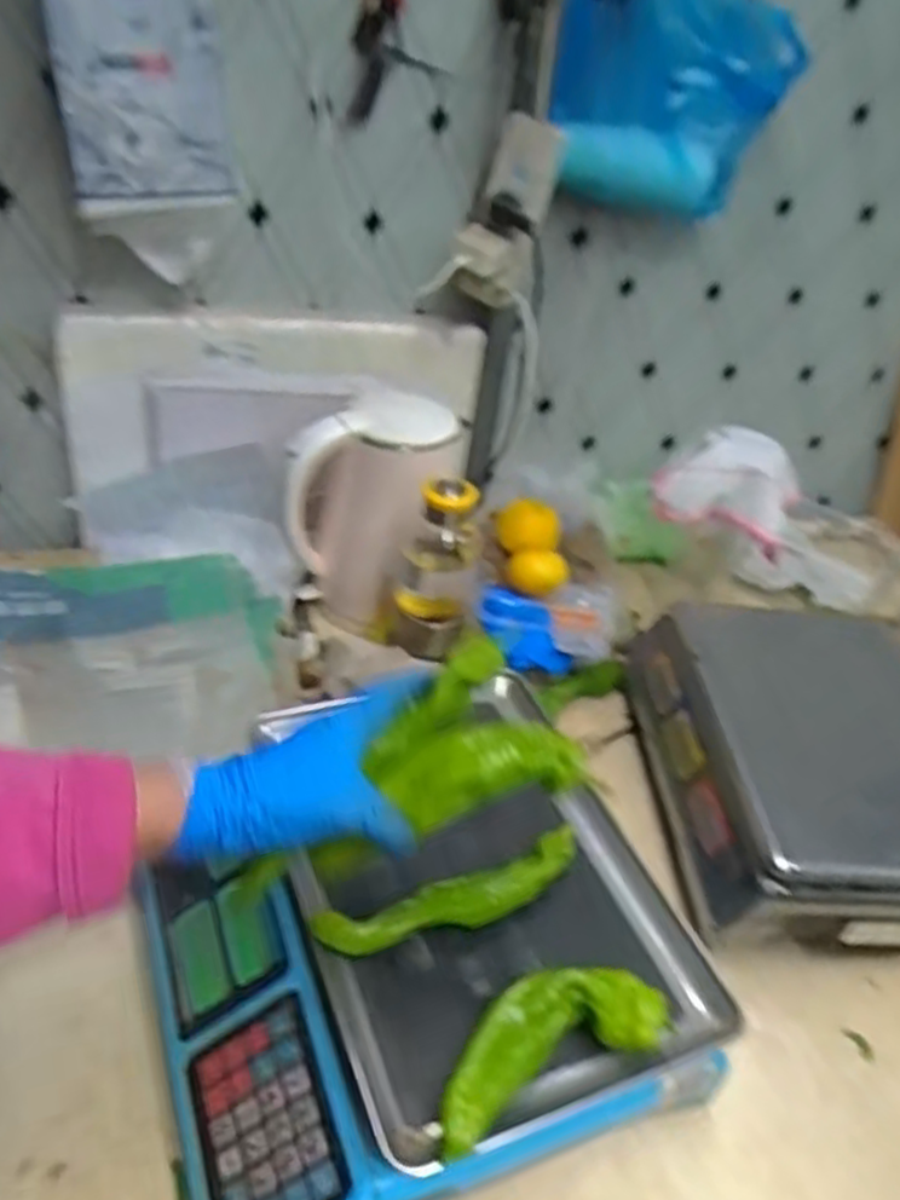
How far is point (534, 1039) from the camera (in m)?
0.473
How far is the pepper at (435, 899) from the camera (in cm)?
57.0
